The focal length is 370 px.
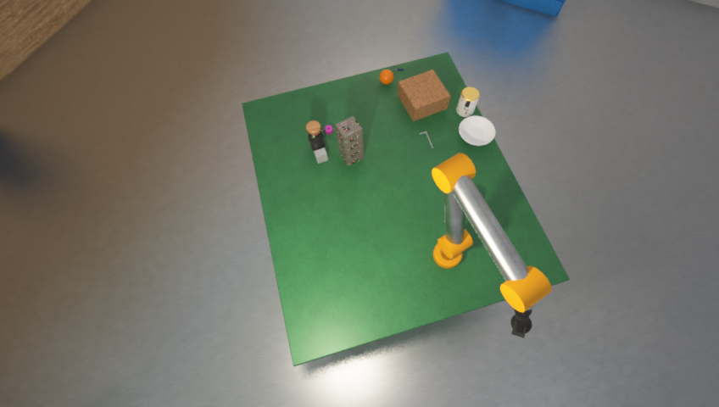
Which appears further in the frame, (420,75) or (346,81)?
(346,81)

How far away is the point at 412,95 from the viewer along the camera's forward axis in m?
1.532

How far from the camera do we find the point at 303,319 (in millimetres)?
1256

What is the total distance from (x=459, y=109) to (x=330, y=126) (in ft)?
1.808

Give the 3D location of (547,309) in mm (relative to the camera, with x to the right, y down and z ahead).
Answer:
(941, 529, 1842)

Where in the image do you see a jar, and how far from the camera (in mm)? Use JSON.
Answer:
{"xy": [314, 135], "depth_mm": 1421}

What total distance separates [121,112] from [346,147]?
1.925 metres

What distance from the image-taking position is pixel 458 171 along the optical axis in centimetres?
91.7

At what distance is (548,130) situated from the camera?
2279mm

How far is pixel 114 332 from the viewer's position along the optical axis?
186.8 centimetres

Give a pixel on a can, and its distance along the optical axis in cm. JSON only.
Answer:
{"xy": [467, 102], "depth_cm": 149.0}

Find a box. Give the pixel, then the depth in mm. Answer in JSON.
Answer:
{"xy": [423, 95], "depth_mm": 1530}

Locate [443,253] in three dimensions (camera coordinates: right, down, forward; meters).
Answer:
(0.288, 0.174, 1.268)

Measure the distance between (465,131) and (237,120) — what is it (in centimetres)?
151.8

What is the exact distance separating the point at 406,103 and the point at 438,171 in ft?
2.393

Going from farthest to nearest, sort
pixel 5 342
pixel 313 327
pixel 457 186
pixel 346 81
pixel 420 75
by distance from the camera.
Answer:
pixel 5 342 → pixel 346 81 → pixel 420 75 → pixel 313 327 → pixel 457 186

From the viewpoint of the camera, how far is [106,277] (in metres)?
1.989

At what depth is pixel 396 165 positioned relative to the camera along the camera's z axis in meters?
1.492

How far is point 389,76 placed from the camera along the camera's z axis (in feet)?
5.318

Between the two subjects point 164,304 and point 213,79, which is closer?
point 164,304
